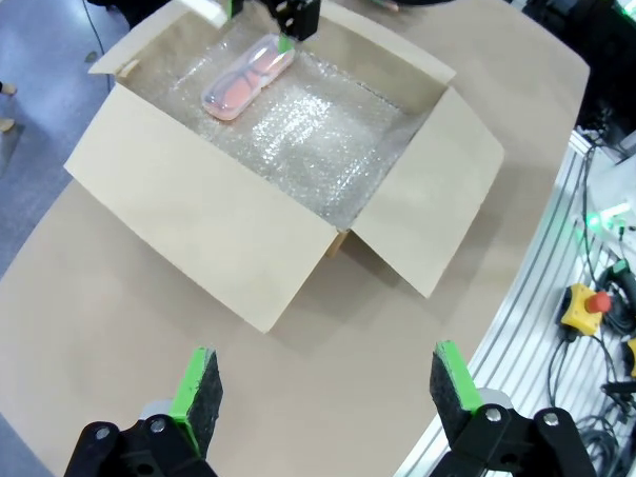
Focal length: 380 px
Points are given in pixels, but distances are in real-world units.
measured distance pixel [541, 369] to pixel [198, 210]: 655 mm
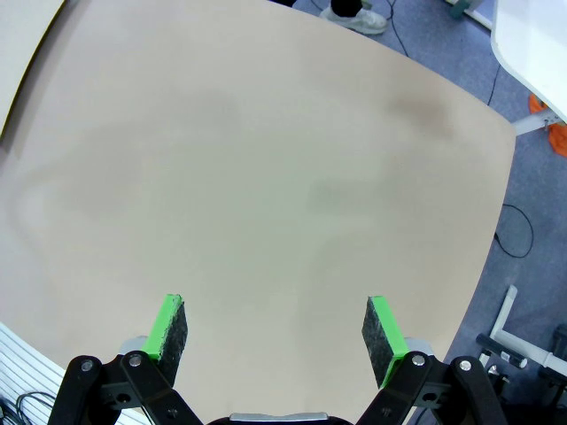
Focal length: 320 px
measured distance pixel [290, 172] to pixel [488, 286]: 1450 mm
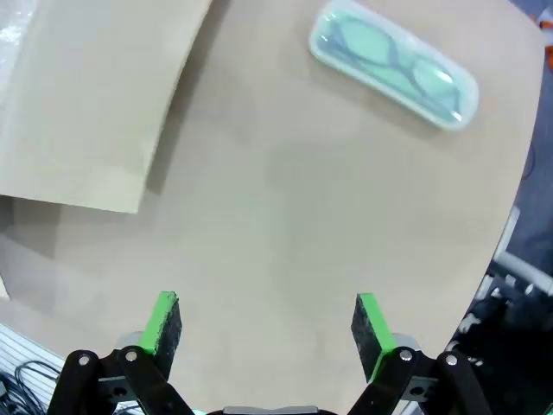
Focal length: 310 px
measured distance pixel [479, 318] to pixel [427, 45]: 1578 mm
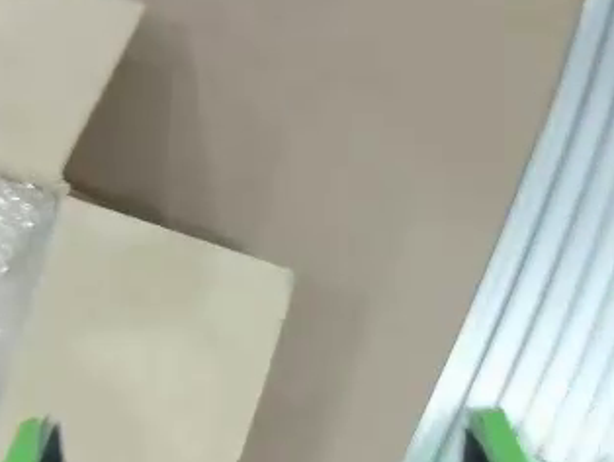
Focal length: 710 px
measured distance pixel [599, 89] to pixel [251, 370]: 443 mm
